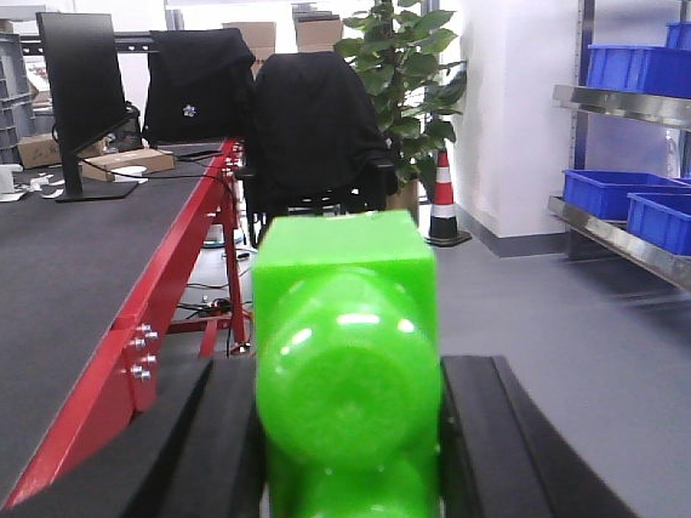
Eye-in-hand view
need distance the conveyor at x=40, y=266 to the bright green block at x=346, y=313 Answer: The direct distance between the conveyor at x=40, y=266 and the bright green block at x=346, y=313 works out to 118.7 centimeters.
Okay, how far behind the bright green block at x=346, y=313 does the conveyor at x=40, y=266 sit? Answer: Depth-wise, the conveyor at x=40, y=266 exceeds the bright green block at x=346, y=313 by 104.0 centimeters.
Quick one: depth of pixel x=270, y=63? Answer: The camera is separated from pixel x=270, y=63 by 249.7 centimeters.
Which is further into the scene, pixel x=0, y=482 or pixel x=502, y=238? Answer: Depth comparison of pixel x=0, y=482 and pixel x=502, y=238: the farther is pixel x=502, y=238.
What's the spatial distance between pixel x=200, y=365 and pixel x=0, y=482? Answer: Between pixel x=200, y=365 and pixel x=0, y=482, the distance is 59.0 centimeters.
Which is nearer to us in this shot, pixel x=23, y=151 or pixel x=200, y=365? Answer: Between pixel x=23, y=151 and pixel x=200, y=365, the one closer to the camera is pixel x=200, y=365.
